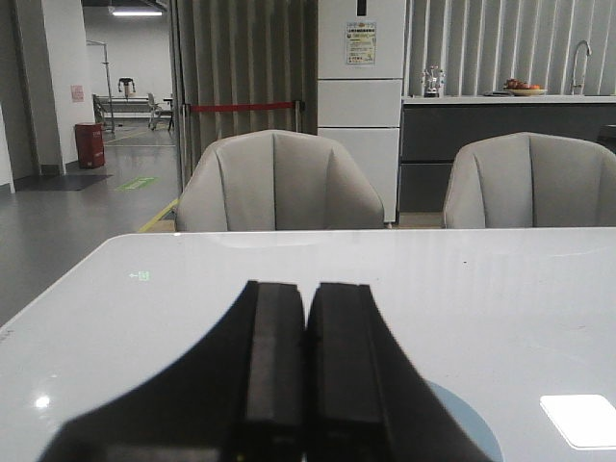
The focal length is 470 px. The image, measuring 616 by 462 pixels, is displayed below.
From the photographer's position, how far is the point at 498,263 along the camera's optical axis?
0.741 m

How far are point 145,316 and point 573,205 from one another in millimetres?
946

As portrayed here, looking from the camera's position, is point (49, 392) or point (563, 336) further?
point (563, 336)

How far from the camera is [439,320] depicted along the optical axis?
1.846 feet

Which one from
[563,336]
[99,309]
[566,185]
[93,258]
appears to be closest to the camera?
[563,336]

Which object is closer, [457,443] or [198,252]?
[457,443]

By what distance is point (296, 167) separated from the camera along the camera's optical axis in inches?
46.03

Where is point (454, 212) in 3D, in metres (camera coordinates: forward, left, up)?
(1.010, -0.312, -0.005)

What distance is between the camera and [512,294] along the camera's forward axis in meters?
0.634

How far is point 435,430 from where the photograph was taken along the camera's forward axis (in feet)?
0.226

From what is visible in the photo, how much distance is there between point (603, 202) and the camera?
3.446ft

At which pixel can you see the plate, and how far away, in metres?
[472,423], 0.375 metres

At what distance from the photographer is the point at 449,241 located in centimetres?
84.3

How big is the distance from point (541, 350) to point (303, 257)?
1.241 feet

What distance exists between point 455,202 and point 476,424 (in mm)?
701

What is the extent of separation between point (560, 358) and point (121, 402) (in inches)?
20.43

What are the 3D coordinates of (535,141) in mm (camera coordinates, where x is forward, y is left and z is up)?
(1118, -533, 159)

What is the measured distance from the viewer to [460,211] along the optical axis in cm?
101.9
